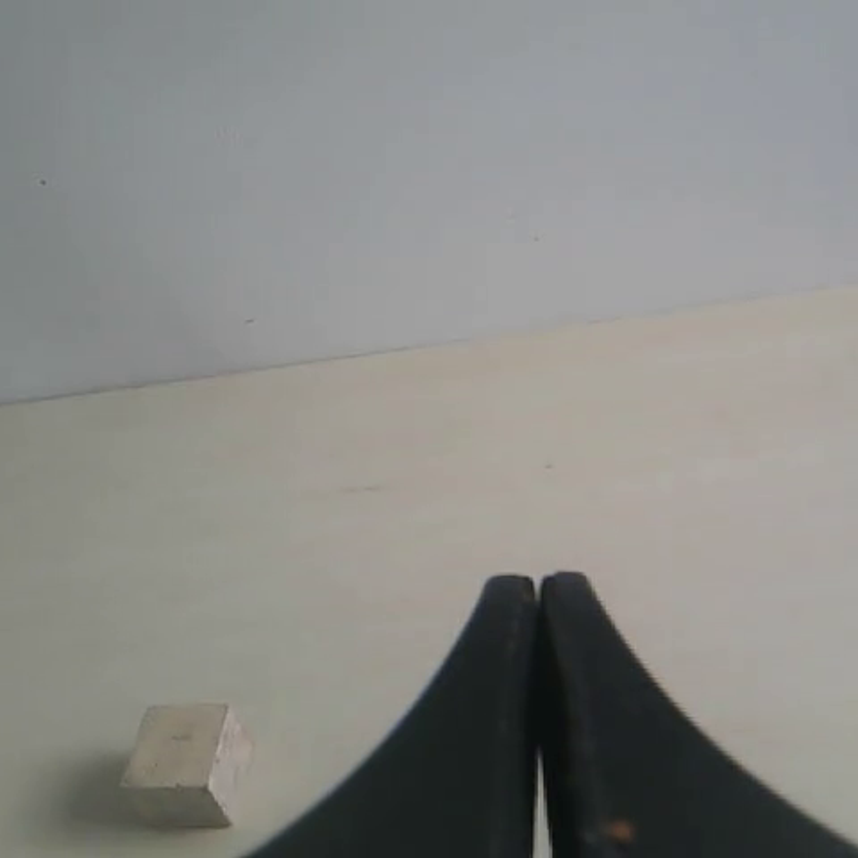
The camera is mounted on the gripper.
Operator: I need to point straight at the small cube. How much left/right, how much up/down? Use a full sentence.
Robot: The end effector points straight at the small cube after shifting 146mm to the left and 211mm down.
